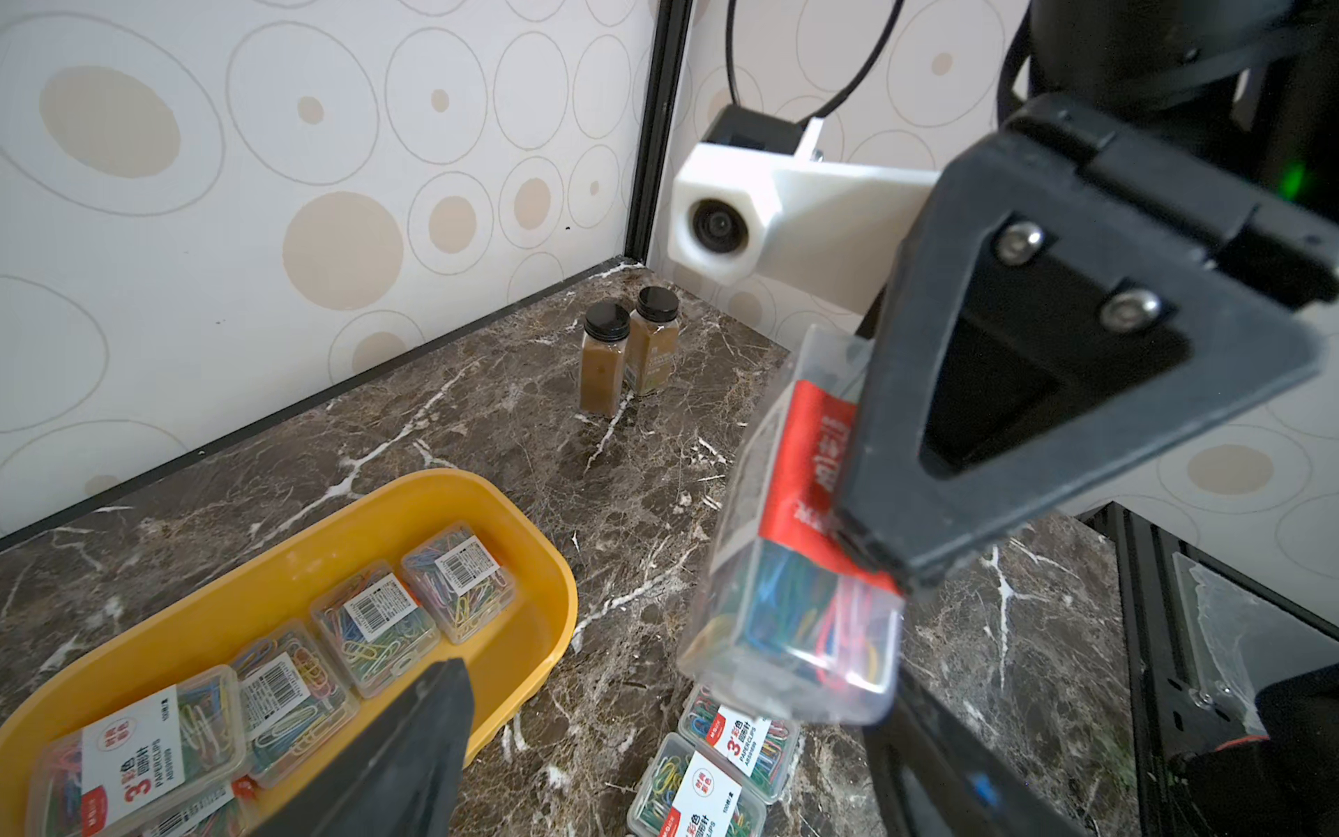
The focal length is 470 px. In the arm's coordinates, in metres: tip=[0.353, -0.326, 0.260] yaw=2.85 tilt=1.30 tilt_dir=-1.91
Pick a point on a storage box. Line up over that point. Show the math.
Storage box: at (325, 551)
Going straight down, the gripper lands at: (663, 683)
Error right in the image ≈ -0.182 m
Error up in the image ≈ 0.128 m
Image right, in the arm's axes = (cos(yaw), sin(yaw)) = (cos(2.85), sin(2.85)) = (-0.958, 0.287)
Image up, in the arm's axes = (-sin(yaw), cos(yaw)) = (-0.287, -0.958)
Move = error right * image right + error up * image up = -0.182 * (-0.958, 0.287) + 0.128 * (-0.287, -0.958) = (0.138, -0.175) m
New position = tip + move = (0.353, -0.326) + (0.138, -0.175) = (0.491, -0.501) m
Length of the move = sqrt(0.138^2 + (-0.175)^2) = 0.223 m
Lined up already (within 0.02 m)? 0.223 >= 0.02, so no
